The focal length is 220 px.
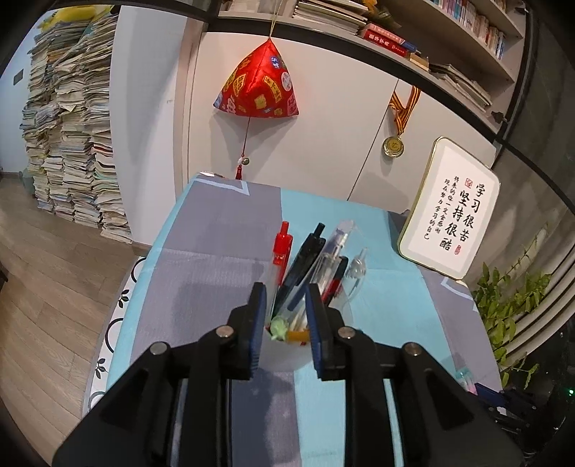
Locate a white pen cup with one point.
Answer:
[284, 354]

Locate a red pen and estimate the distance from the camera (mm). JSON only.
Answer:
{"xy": [281, 248], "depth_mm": 154}

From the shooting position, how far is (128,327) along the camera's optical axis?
0.17 meters

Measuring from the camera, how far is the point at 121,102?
0.38 metres

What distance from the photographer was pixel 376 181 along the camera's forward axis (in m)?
0.65

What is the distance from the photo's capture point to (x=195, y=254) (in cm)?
26.7

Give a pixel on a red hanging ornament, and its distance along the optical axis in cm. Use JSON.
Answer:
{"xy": [257, 88], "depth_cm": 33.8}

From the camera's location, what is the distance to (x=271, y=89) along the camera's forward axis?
1.191 feet

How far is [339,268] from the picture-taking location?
158 mm

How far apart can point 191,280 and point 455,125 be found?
31.66 inches

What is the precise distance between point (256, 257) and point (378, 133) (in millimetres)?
502

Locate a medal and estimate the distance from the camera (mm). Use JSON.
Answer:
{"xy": [394, 146], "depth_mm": 551}

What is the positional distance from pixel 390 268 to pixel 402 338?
0.419ft

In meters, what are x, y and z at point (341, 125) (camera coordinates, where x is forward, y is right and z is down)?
(0.532, 0.143, -0.295)

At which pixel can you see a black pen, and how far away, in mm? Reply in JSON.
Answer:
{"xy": [306, 259], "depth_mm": 162}

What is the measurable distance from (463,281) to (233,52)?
2.476 feet

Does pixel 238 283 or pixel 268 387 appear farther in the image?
pixel 238 283

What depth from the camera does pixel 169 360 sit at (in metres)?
0.06

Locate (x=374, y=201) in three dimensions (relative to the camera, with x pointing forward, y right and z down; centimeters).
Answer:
(70.6, 29.0, -11.3)

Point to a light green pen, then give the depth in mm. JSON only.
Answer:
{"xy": [279, 327], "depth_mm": 125}

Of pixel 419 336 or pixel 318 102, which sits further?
pixel 318 102

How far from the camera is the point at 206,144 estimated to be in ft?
1.86

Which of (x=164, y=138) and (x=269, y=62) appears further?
(x=164, y=138)
